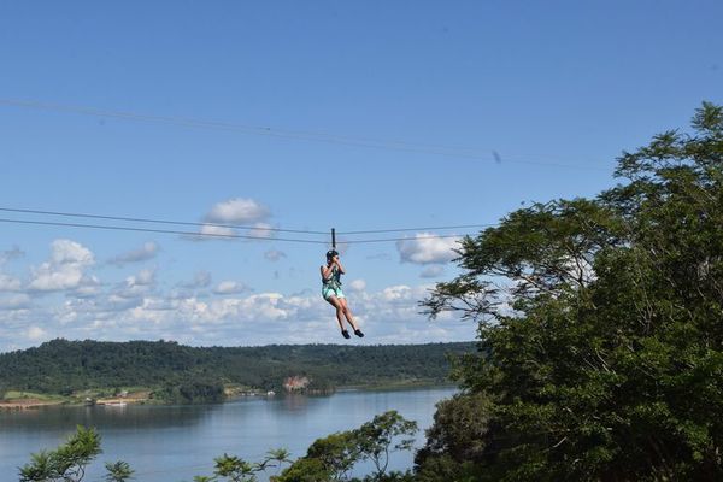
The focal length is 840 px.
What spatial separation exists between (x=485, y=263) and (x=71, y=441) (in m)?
33.4

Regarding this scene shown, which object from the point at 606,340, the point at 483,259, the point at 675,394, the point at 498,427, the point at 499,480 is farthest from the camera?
the point at 498,427

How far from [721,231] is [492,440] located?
26.8 m

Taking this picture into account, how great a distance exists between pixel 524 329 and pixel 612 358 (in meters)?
2.33

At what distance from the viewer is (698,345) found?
15.5m

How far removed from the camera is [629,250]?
62.5ft

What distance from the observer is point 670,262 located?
18047 mm

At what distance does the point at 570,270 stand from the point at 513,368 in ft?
22.8

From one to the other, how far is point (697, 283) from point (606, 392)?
11.6ft

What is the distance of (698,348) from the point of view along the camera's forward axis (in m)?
15.1

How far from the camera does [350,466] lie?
164ft

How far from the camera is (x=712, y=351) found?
14.3 m

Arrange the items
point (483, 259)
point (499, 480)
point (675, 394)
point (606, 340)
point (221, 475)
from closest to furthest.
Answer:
point (675, 394), point (606, 340), point (499, 480), point (483, 259), point (221, 475)

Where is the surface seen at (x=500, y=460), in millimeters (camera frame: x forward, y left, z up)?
(29672, -4936, -7799)

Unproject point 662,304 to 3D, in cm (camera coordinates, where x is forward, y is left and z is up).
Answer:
(1720, -618, -130)

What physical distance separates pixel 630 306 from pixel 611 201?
9636mm

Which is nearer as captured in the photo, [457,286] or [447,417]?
[457,286]

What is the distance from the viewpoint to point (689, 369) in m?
14.8

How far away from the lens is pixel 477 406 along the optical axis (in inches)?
1688

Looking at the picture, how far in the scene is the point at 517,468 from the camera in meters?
21.5

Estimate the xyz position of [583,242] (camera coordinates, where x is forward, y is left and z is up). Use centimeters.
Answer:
(2552, -678, -6)

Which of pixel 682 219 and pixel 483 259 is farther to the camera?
pixel 483 259

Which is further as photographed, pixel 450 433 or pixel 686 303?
pixel 450 433
